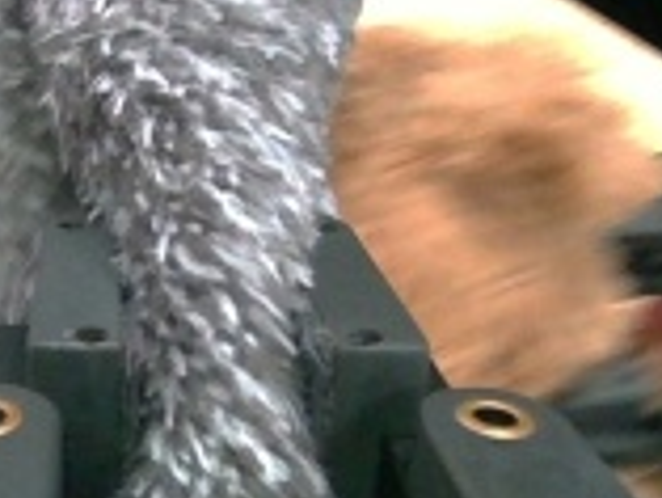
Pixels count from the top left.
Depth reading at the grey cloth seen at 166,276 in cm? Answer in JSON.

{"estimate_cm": 8.9}

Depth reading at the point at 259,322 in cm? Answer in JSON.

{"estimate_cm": 8.8}

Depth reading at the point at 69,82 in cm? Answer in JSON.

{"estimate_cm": 10.2}

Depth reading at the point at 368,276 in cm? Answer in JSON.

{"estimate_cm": 9.8}

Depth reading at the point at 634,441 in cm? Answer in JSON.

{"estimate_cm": 17.6}

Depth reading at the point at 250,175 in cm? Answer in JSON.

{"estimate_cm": 9.6}

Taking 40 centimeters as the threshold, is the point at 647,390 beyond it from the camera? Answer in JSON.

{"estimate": false}

